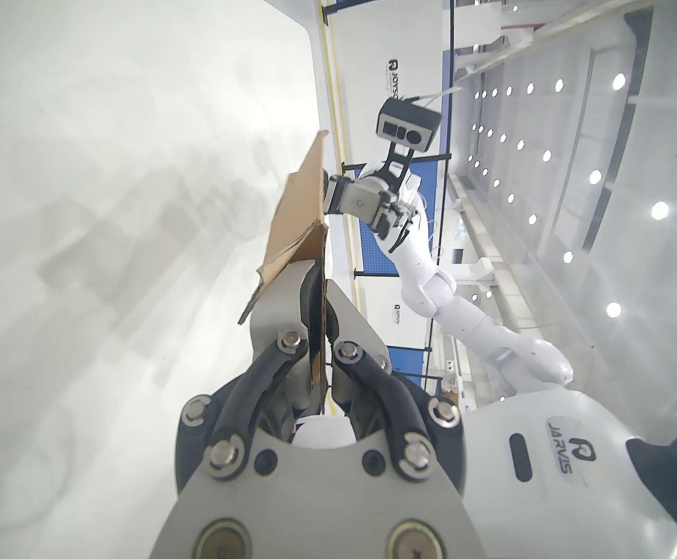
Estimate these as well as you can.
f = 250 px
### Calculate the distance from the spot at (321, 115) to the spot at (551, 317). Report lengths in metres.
4.9

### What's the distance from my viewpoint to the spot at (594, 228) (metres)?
3.4

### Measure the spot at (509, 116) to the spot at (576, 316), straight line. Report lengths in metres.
4.2

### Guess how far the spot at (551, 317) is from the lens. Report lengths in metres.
4.2

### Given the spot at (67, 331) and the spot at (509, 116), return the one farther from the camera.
spot at (509, 116)

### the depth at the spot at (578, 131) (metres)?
3.4

